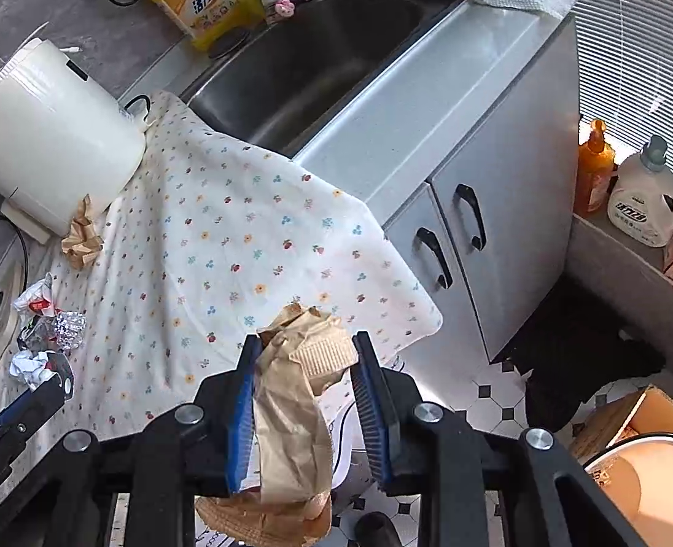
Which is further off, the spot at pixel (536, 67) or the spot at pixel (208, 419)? The spot at pixel (536, 67) is more distant.
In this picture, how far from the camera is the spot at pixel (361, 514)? About 97.7 cm from the camera.
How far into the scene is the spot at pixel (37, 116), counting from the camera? Estimated at 32.6 cm.
